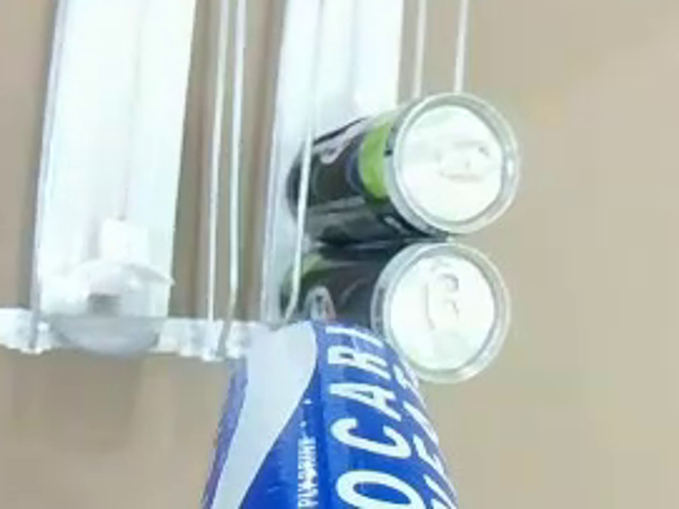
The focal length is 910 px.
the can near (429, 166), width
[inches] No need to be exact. 2 in
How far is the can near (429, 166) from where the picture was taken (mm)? 339 mm
